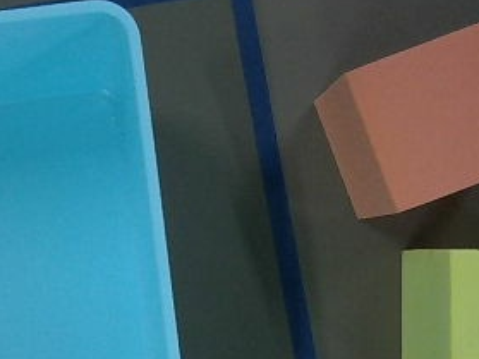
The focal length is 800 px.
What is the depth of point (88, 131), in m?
0.38
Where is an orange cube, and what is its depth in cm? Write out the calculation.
Pixel: (426, 122)
Edge pixels: (399, 54), (451, 192)
Size in pixels = sqrt((451 - 399)^2 + (192 - 54)^2) = 147 px
True size ≈ 6.0 cm
Depth = focal length * true size / size in pixels = 800 * 6.0 / 147 = 32.7 cm
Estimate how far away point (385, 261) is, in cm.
37.8
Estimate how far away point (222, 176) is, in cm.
37.9
